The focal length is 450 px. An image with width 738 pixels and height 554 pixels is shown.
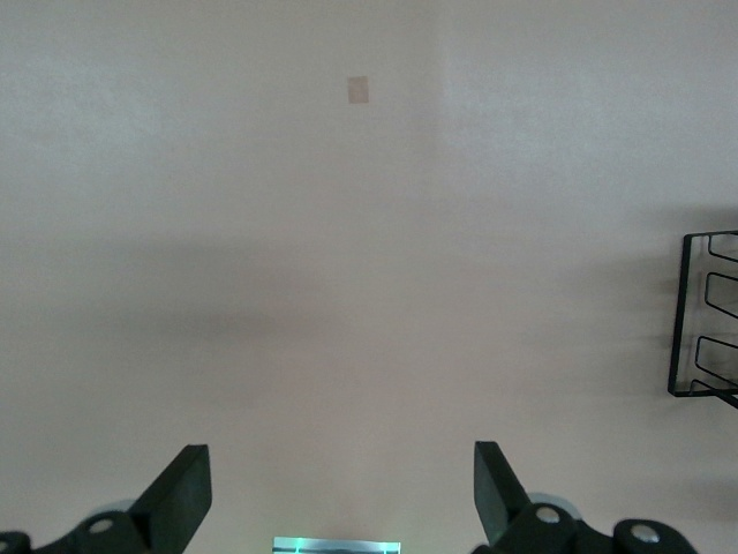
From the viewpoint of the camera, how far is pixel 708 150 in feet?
1.790

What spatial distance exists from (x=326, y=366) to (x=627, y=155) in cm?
46.8

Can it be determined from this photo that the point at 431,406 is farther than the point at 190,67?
Yes

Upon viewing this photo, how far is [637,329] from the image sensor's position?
59.9cm

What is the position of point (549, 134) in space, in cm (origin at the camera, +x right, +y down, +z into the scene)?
(21.5, -17.9, 54.0)

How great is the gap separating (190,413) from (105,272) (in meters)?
0.222

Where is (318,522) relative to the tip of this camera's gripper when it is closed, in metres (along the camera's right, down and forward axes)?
(-0.071, 0.299, 0.504)

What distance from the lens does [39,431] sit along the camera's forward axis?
630mm

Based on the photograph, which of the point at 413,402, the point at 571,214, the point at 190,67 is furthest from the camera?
the point at 413,402

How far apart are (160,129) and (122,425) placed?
16.13 inches

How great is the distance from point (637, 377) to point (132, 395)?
703mm

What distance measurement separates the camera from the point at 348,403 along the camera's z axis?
0.622m

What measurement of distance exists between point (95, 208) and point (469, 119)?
478 mm

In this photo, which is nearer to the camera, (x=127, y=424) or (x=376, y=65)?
(x=376, y=65)

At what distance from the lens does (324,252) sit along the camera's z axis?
572 mm

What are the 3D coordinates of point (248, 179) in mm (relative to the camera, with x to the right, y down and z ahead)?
(-153, -126, 551)

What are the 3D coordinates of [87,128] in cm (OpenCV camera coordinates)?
(-34.5, -18.5, 53.5)

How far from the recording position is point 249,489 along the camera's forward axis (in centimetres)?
65.4

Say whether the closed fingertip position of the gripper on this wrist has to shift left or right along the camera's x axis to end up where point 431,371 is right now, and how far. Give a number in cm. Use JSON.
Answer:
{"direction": "right", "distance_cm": 9.1}

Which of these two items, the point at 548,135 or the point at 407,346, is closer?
the point at 548,135

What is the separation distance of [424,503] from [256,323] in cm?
36.5

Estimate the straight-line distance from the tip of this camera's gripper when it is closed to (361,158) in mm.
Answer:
437

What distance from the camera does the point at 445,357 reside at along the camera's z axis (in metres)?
0.607

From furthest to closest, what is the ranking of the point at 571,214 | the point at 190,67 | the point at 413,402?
the point at 413,402 > the point at 571,214 > the point at 190,67

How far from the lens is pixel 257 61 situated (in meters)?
0.519

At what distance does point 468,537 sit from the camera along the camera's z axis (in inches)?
26.59

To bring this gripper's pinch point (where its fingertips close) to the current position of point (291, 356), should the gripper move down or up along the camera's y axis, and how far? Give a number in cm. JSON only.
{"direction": "down", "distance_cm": 3.8}
